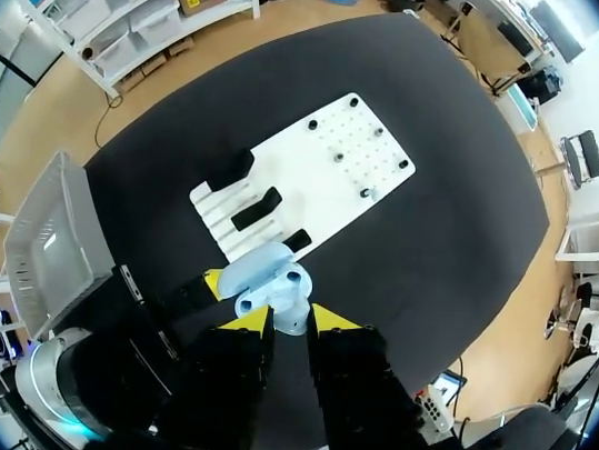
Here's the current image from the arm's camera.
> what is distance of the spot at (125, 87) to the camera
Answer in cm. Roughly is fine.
Maybe 104cm.
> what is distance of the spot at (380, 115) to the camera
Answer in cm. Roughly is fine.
Maybe 33cm.
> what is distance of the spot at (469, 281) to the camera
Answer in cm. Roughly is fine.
Maybe 32cm.
